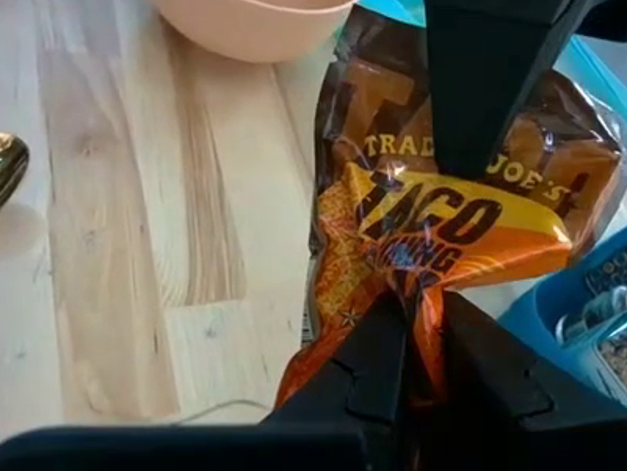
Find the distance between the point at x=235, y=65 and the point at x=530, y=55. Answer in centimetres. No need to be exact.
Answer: 28 centimetres
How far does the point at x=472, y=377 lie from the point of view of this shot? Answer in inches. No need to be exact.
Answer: 3 inches
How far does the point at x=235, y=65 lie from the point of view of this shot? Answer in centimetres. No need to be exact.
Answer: 36 centimetres
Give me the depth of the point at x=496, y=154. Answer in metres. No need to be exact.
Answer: 0.11 metres
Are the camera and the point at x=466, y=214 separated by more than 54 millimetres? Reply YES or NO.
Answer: YES
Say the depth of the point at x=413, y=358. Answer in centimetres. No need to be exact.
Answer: 9 centimetres
